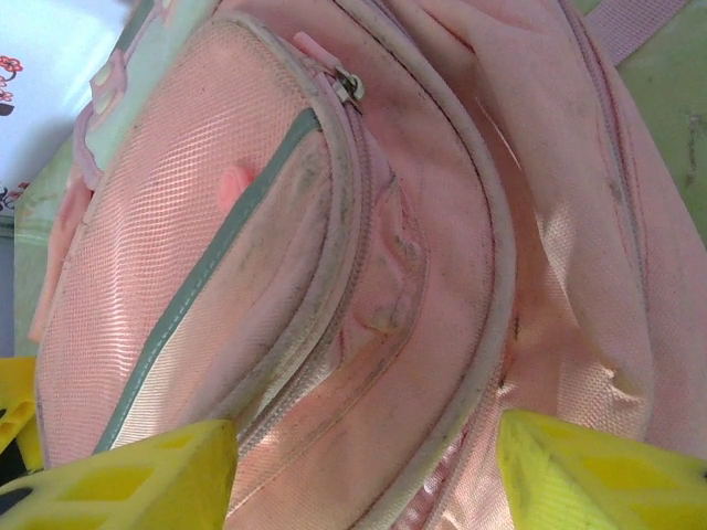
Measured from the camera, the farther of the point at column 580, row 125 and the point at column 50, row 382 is the point at column 50, row 382.
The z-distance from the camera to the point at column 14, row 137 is 0.520 metres.
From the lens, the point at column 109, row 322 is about 0.173 metres away.
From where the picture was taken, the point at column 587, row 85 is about 0.114 metres away.
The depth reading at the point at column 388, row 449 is 0.103 metres.
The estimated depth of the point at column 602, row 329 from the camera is 0.095 metres.
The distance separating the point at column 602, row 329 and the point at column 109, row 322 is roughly 0.173 metres.
